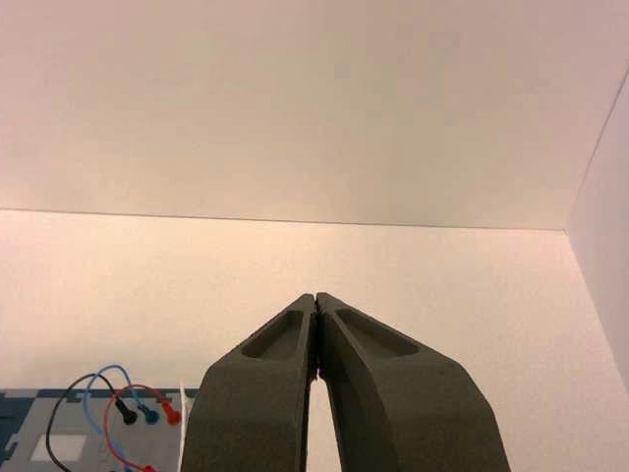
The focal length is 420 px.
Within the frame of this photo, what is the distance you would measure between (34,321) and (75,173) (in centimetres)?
27.4

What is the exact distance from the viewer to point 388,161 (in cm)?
64.4

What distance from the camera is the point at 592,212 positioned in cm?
60.9

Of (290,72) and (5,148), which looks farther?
(5,148)

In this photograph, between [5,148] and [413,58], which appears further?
[5,148]

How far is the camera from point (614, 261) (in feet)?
1.809

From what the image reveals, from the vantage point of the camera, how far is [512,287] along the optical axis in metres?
0.607

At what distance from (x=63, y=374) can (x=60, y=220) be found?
1.215 feet

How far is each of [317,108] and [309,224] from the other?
213 mm

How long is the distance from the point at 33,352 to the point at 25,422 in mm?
195

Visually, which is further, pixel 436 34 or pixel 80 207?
pixel 80 207

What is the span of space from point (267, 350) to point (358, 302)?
0.523 meters

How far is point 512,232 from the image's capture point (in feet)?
2.260

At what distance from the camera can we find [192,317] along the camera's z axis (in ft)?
1.975

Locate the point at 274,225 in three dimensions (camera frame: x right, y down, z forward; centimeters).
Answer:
(-7.1, -1.8, 74.1)

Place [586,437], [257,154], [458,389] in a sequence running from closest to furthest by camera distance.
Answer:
[458,389] → [586,437] → [257,154]

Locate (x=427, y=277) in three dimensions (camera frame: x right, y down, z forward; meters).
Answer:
(0.166, 0.062, 0.630)

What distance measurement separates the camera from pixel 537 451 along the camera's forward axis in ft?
1.473

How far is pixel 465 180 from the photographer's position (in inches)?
25.58

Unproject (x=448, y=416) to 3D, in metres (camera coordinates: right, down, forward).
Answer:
(0.023, 0.031, 0.072)

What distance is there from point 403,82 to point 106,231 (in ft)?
1.904

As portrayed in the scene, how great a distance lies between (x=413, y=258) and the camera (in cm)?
66.1

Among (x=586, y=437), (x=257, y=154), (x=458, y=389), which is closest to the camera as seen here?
(x=458, y=389)
